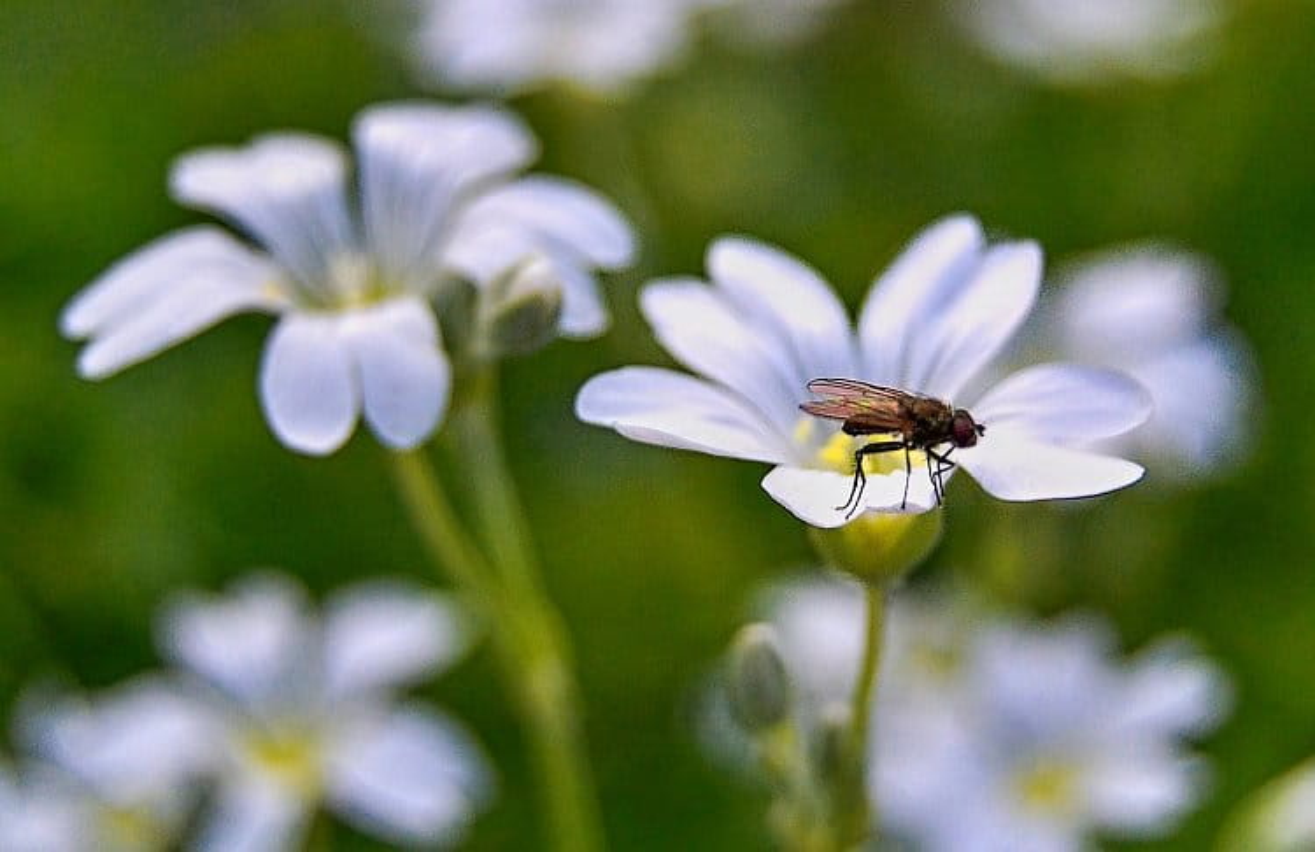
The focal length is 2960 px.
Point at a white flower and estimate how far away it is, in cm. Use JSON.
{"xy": [351, 262], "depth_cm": 10.8}
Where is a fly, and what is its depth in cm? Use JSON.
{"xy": [896, 423], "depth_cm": 9.2}
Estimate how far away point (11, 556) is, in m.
0.14
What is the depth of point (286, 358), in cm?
9.6
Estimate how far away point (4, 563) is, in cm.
13.9
